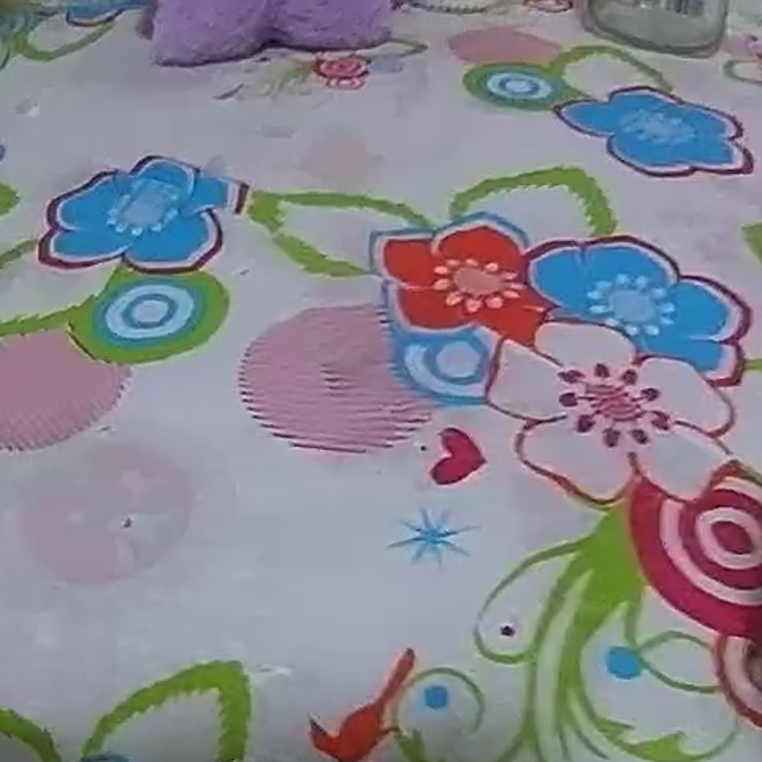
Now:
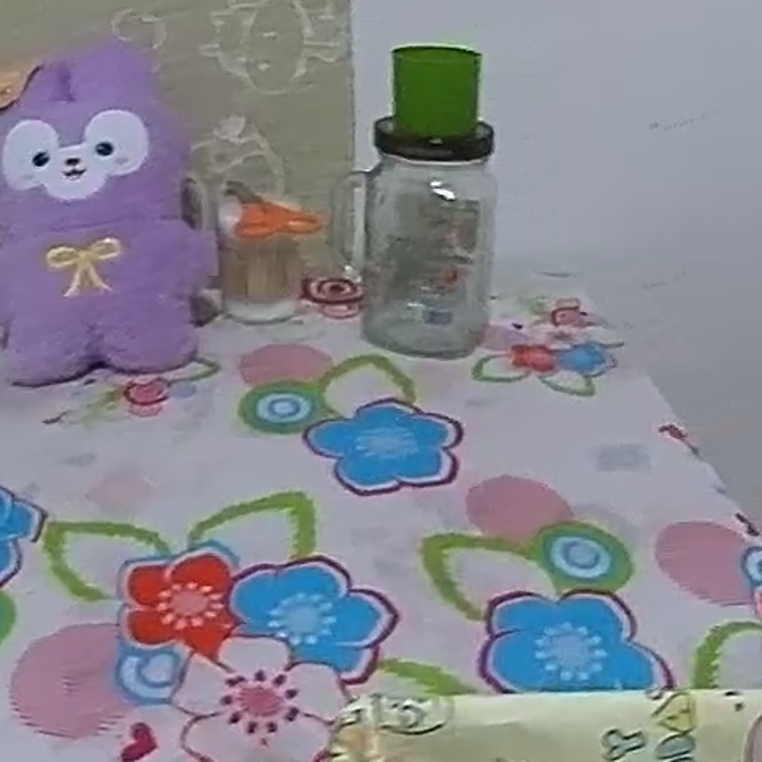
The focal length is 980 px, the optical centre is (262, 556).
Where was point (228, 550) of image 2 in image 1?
[509, 224]
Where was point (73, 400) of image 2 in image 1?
[248, 76]
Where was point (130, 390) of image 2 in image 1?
[320, 65]
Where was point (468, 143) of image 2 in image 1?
out of view
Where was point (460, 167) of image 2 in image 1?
out of view
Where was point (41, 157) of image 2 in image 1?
out of view
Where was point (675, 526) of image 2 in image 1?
out of view
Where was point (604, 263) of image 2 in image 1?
out of view
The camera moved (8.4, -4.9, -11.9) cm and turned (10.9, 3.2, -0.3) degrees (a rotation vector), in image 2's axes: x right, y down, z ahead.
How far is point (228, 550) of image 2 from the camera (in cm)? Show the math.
Match in image 1: (509, 224)
Lens distortion: too large to triangulate
Depth ≈ 45.9 cm
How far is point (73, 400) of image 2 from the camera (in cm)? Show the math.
Match in image 1: (248, 76)
Lens distortion: too large to triangulate
Depth ≈ 57.9 cm
